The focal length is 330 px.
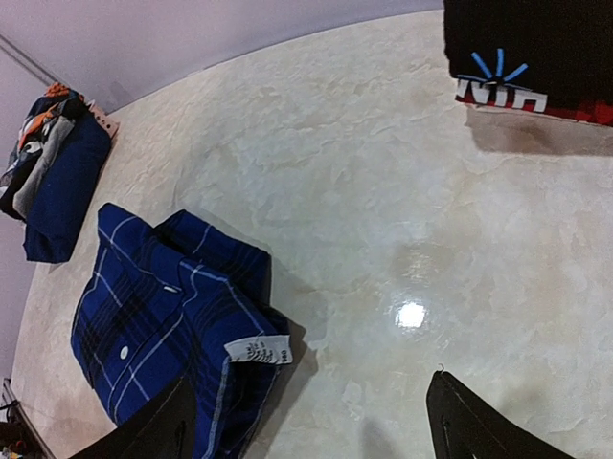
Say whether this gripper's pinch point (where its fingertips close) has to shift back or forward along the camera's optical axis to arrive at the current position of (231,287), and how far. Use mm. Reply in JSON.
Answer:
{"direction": "forward", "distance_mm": 136}

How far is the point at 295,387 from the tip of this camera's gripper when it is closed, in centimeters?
15.5

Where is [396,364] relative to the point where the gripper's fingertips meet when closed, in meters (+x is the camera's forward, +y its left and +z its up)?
(0.115, -0.060, -0.042)

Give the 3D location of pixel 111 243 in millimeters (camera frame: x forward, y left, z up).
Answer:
(295, 202, -15)

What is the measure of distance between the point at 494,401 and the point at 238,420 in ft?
0.57

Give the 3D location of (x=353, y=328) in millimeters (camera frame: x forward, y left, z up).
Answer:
(232, -34, -74)

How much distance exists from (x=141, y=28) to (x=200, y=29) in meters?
0.12

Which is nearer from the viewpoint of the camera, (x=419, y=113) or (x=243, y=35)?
(x=419, y=113)

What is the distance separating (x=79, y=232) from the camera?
1.635 feet

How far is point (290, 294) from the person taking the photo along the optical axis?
0.27m

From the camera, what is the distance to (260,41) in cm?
46.6

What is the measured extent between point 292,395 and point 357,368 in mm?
56

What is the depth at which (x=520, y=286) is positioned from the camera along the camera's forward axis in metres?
0.19

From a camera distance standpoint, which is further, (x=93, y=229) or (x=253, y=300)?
(x=93, y=229)

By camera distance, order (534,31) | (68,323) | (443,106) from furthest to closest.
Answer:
(68,323) → (443,106) → (534,31)

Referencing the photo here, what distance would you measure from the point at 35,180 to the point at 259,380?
0.57 m

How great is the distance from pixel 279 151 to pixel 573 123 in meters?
0.29

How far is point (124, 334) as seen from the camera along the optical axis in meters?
0.27

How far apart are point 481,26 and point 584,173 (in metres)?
0.14

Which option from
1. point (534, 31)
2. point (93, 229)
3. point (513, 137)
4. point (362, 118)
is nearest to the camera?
point (534, 31)

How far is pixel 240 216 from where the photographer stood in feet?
1.07

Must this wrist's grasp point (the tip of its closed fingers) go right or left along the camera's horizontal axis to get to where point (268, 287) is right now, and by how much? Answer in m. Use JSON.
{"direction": "left", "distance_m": 0.035}

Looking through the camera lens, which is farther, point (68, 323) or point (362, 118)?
point (68, 323)

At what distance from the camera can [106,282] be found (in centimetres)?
31.3

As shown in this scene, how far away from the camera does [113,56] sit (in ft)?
1.73

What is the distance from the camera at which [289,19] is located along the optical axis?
16.48 inches

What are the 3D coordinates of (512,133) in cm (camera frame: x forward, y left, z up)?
(23.2, -17.4, 8.1)
